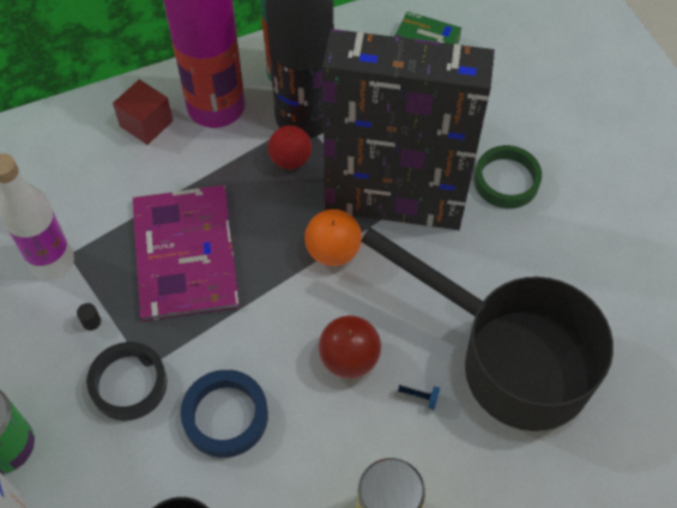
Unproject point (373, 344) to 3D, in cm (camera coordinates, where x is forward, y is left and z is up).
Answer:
(120.5, -4.3, -11.1)

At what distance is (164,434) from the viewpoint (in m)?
1.21

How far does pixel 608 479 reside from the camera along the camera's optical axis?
1.19 metres

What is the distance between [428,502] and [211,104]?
62.5cm

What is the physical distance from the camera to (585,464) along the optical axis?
3.924ft

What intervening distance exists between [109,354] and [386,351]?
1.153 ft

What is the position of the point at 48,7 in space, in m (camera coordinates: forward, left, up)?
(1.558, 0.461, 0.392)

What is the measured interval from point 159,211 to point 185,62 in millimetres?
206

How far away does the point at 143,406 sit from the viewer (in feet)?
3.95

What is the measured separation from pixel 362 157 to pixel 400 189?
0.268ft

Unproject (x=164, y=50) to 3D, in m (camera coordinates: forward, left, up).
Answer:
(1.746, 0.310, 0.362)

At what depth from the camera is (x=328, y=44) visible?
1.11 m

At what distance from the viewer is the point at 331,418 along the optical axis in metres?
1.22

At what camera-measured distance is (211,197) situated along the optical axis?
136.6cm

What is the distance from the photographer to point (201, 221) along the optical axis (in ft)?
4.42

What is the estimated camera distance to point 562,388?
1.24 metres
